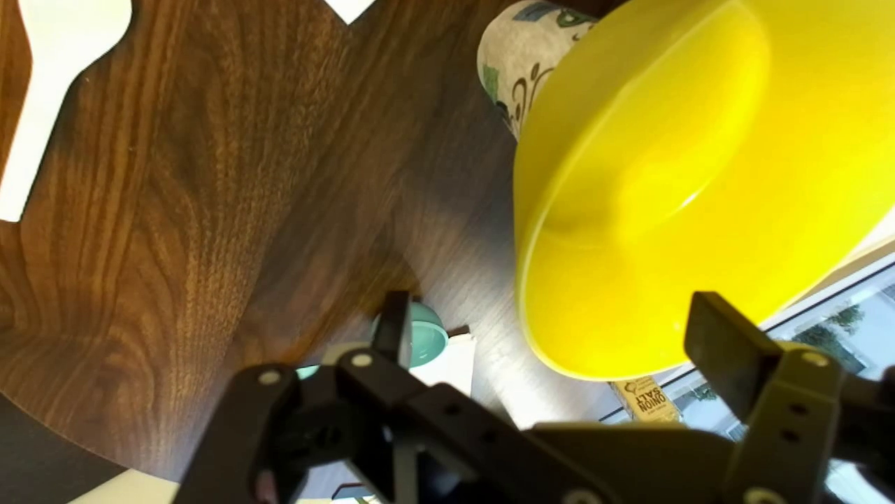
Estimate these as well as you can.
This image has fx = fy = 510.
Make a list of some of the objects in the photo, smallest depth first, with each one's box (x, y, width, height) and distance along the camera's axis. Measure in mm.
white plastic spoon: [0, 0, 132, 222]; 217 mm
yellow bowl: [514, 0, 381, 380]; 241 mm
patterned paper cup: [478, 0, 119, 139]; 251 mm

